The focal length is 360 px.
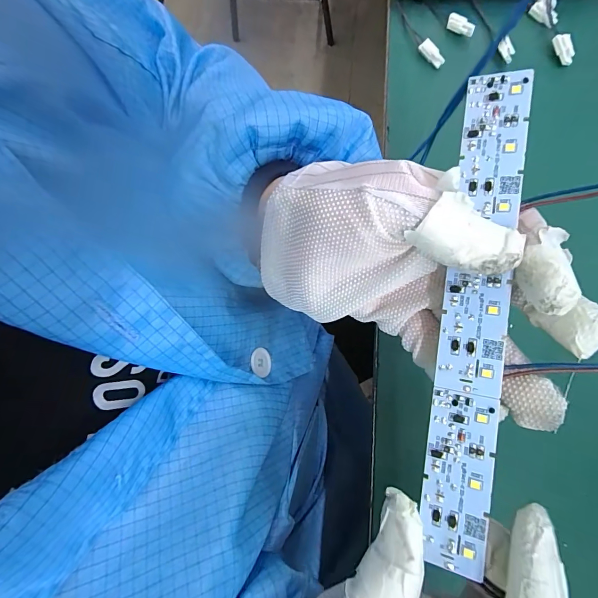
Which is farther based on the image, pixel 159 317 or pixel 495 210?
pixel 159 317

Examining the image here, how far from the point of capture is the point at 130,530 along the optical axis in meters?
0.170

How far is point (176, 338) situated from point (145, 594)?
0.104 metres

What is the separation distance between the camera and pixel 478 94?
0.455 ft

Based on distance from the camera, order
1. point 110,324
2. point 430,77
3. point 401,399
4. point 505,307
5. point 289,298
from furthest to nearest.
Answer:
point 430,77 > point 401,399 > point 289,298 > point 110,324 > point 505,307

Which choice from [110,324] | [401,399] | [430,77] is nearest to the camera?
[110,324]

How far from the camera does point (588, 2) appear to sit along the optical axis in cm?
30.3

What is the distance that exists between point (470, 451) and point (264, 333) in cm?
14.8

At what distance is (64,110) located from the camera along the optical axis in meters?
0.173

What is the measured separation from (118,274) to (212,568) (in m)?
0.132

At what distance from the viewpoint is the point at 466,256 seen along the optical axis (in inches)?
4.87

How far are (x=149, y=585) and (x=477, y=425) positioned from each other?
14.9 centimetres

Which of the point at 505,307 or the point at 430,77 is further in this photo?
the point at 430,77

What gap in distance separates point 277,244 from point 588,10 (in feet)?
1.272

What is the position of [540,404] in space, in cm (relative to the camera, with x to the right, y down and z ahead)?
(8.9, 3.8, 12.5)

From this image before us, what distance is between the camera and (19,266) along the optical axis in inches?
5.20

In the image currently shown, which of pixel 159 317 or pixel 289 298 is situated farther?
pixel 289 298

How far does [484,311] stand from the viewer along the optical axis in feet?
0.436

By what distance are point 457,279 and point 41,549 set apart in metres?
0.179

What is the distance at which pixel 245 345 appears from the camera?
228 millimetres

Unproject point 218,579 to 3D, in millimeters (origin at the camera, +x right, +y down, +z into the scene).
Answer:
(-34, 120, 160)

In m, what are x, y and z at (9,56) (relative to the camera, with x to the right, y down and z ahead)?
(-0.116, -0.099, 0.152)

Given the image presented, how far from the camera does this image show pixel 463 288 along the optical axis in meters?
0.137
